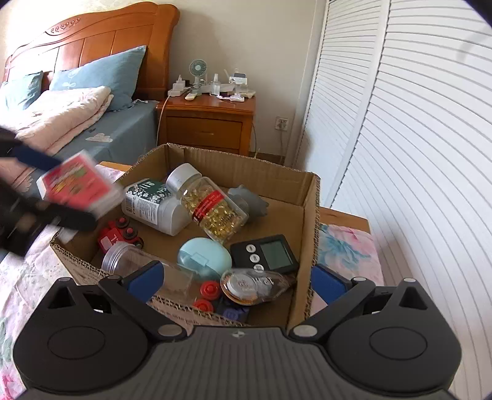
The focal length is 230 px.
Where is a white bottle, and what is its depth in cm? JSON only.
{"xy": [216, 85], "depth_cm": 109.6}
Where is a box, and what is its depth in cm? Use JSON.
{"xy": [291, 192], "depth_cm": 34.6}
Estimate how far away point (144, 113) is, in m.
0.932
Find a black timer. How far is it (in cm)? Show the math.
Location: (270, 253)
Opposite edges: (233, 263), (292, 252)
Size in the image = sqrt((292 - 233)**2 + (263 - 252)**2) = 60 px
Physical size ~ 6.9 cm
Distance from the camera = focal length * physical size / size in the image = 230 * 6.9 / 60 = 26.4 cm
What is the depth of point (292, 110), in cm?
132.4
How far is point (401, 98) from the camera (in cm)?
36.4
